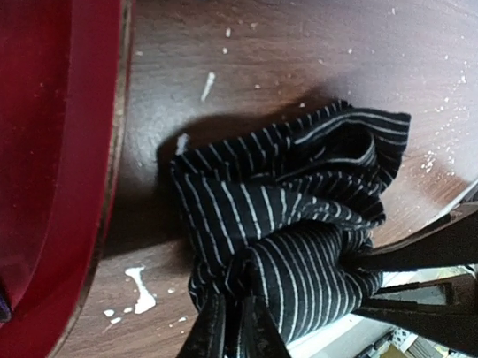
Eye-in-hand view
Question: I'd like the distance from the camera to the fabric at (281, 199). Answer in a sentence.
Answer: It's about 9.8 cm away.

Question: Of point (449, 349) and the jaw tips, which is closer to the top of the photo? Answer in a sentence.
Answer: The jaw tips are closer to the top edge than point (449, 349).

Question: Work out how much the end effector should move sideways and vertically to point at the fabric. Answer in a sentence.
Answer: You'd go 1.5 cm right and 3.2 cm up.

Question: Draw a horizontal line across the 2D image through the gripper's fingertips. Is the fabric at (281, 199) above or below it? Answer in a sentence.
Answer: In the 2D image, the fabric at (281, 199) is above the gripper's fingertips.

